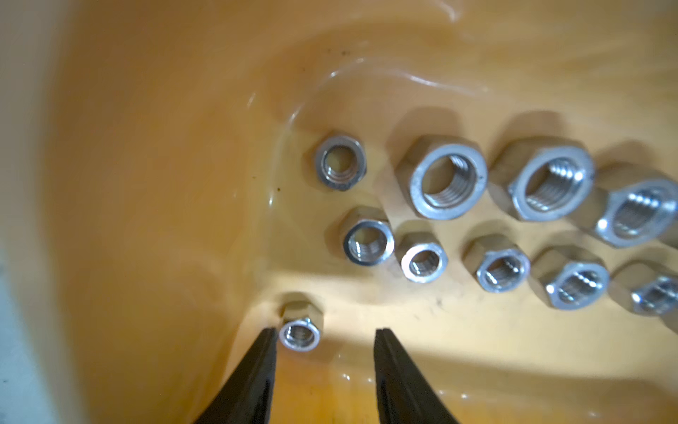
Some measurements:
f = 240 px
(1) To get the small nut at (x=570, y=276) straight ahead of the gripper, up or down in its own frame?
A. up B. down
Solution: A
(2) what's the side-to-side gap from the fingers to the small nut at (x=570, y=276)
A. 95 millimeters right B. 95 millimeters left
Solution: A
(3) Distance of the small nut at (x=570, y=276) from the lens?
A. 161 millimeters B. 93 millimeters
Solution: B
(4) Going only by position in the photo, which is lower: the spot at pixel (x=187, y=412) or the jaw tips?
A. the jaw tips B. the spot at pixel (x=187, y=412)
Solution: B
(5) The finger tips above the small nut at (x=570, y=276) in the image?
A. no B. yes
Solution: A
